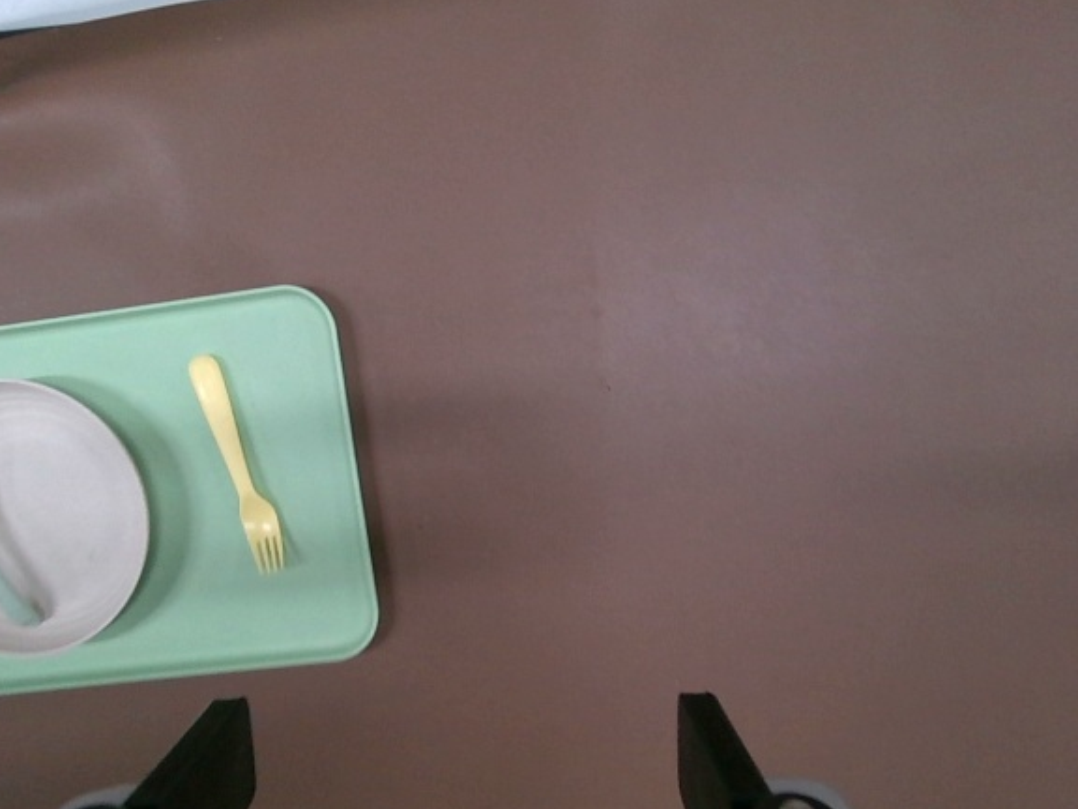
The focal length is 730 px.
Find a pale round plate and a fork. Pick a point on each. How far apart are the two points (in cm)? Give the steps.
Pale round plate: at (57, 484), depth ≈ 51.6 cm
Fork: at (261, 523), depth ≈ 51.2 cm
Difference across the image ≈ 15.2 cm
Depth difference = 51.6 - 51.2 = 0.4 cm
Total distance = sqrt(difference across the image^2 + depth difference^2) = sqrt(15.2^2 + 0.4^2) = 15.2 cm
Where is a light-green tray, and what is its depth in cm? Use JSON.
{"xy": [203, 615], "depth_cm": 52.4}
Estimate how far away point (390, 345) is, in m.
0.499
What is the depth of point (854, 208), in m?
0.471
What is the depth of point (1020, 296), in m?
0.470
